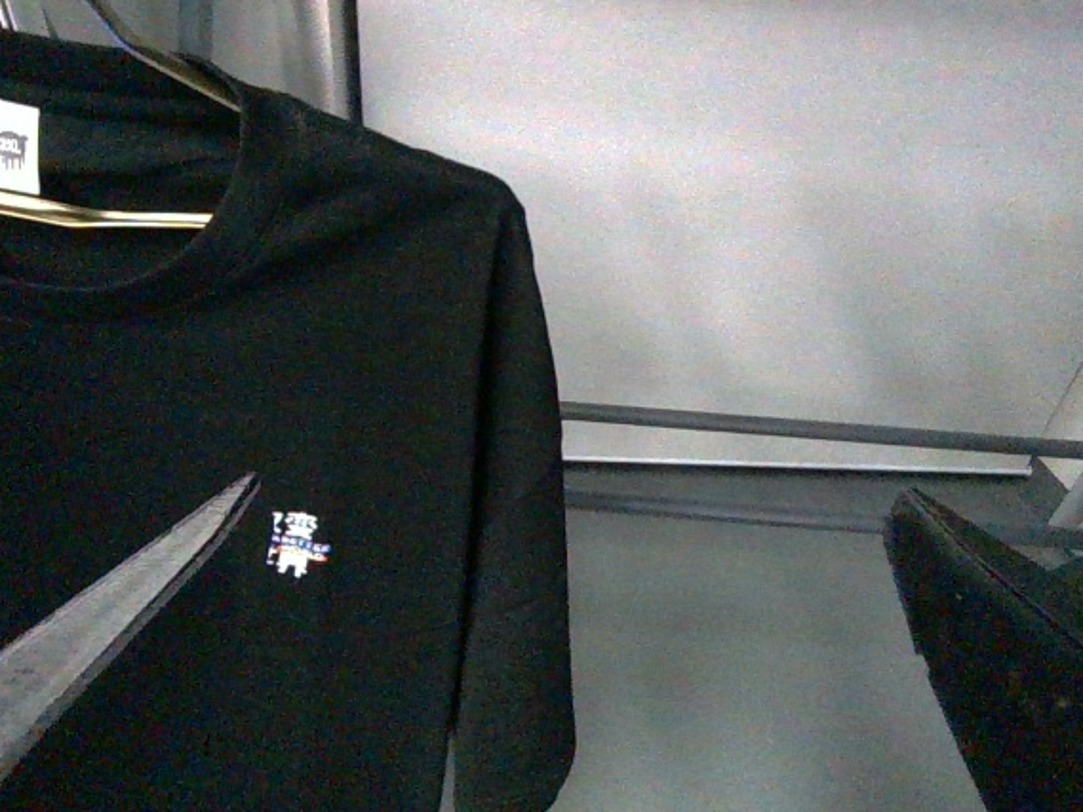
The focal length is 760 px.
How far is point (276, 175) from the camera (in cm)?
27.2
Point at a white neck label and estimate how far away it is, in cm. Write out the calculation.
Pixel: (8, 143)
Edges: (11, 101), (11, 191)
Size in the image = 191 - 101 = 90 px
Physical size ≈ 3.2 cm
Depth = focal length · physical size / size in the image = 760 · 3.2 / 90 = 27.0 cm
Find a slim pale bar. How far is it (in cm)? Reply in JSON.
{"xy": [65, 212], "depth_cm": 28.3}
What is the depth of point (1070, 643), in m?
0.072
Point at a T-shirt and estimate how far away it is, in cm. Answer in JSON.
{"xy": [335, 377], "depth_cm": 32.6}
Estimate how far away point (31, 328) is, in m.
0.297
